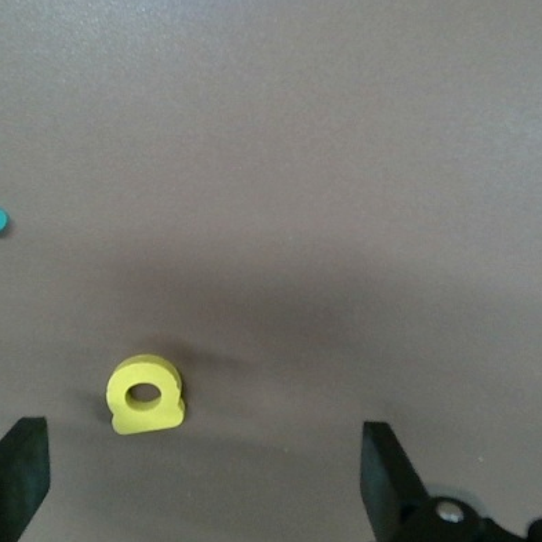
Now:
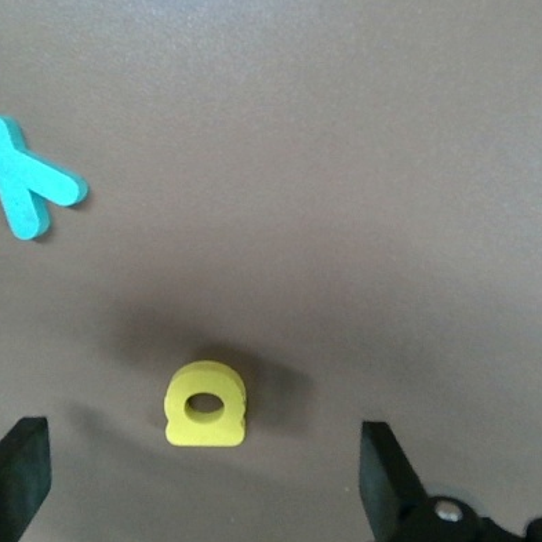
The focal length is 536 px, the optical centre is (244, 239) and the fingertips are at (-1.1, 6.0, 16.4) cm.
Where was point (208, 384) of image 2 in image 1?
[145, 374]
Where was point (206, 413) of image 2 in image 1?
[146, 401]
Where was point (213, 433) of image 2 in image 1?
[154, 418]
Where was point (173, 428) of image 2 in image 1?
[117, 419]
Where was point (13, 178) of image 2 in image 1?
out of view
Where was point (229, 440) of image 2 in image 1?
[170, 423]
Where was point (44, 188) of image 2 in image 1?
out of view
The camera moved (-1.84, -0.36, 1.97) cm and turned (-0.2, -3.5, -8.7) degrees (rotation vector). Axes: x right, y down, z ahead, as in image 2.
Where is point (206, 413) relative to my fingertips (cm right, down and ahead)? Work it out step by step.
In image 1: (146, 401)
Lens distortion: small
Corrected for the turn = (146, 401) rotated by (0.2, 3.5, 8.7) degrees = (157, 383)
Parallax in x = 157 − 206 = -49 px
Pixels from centre = 157 − 244 = -87 px
Depth = (focal length × move right − pixels from centre × move ahead) / parallax = (536 × (-1.84) − (-87) × 1.97) / (-49) = (-986.24 − (-171.39)) / (-49) = -814.85 / (-49) = 16.6 cm
Right of the camera = (x − centre x) × depth / focal length = (206 − 244) × 16.6 / 536 = -1.2 cm
Down from the camera = (y − centre y) × depth / focal length = (413 − 239) × 16.6 / 536 = 5.4 cm
From the fingertips = (right, down, depth) − fingertips = (-1.2, 5.4, 16.6) − (-1.1, 6.0, 16.4) = (-0.1, -0.6, 0.2) cm
Would the fingertips close on that exact spot? yes
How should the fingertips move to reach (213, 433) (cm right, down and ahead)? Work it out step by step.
In image 1: (154, 418)
Lens distortion: small
Corrected for the turn = (154, 418) rotated by (0.2, 3.5, 8.7) degrees = (162, 401)
Parallax in x = 162 − 213 = -51 px
Pixels from centre = 162 − 244 = -82 px
Depth = (focal length × move right − pixels from centre × move ahead) / parallax = (536 × (-1.84) − (-82) × 1.97) / (-51) = (-986.24 − (-161.54)) / (-51) = -824.7 / (-51) = 16.2 cm
Right of the camera = (x − centre x) × depth / focal length = (213 − 244) × 16.2 / 536 = -0.9 cm
Down from the camera = (y − centre y) × depth / focal length = (433 − 239) × 16.2 / 536 = 5.9 cm
From the fingertips = (right, down, depth) − fingertips = (-0.9, 5.9, 16.2) − (-1.1, 6.0, 16.4) = (0.2, -0.1, -0.2) cm
Would the fingertips close on that exact spot? yes
